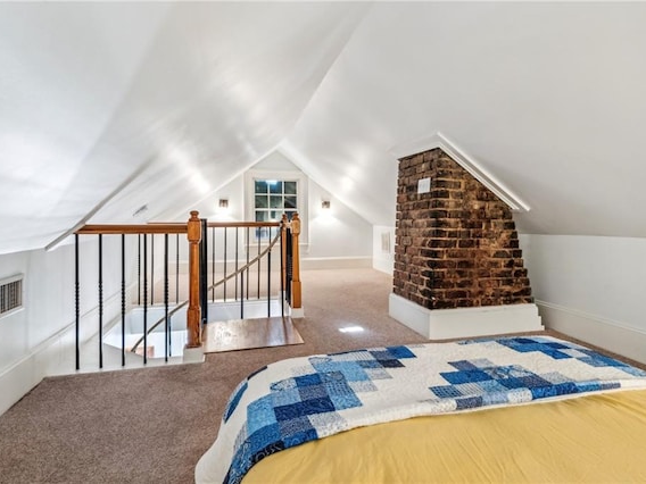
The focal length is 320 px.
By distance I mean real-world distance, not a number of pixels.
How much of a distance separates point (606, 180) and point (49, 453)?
3294mm

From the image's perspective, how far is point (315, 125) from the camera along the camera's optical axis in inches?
163

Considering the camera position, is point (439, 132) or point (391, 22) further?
point (439, 132)

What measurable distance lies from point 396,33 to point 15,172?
6.90ft

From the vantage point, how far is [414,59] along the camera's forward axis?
217cm

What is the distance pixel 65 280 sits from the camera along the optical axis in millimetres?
2304

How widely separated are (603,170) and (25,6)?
107 inches

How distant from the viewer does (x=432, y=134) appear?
8.87ft

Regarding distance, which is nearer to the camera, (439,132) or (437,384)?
(437,384)

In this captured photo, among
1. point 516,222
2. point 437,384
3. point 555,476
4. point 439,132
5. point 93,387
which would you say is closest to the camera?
point 555,476

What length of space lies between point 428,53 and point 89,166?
6.55 ft

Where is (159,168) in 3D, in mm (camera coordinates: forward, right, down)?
(2231, -1146, -514)

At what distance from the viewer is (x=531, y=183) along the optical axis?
8.47 feet

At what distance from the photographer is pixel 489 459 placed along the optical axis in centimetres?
65

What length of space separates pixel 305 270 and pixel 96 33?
18.7ft

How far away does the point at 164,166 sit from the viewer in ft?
7.46

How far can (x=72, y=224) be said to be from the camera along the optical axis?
192cm

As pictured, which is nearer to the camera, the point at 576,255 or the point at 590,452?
the point at 590,452

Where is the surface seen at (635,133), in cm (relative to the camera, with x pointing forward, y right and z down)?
(172, 161, -56)

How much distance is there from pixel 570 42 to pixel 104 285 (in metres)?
3.79

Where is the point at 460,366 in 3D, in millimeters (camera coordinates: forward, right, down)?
(1057, 439, 401)

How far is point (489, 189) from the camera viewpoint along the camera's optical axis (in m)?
2.95

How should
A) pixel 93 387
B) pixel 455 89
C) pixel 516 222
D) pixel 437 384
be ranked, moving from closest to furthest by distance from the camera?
pixel 437 384 → pixel 93 387 → pixel 455 89 → pixel 516 222
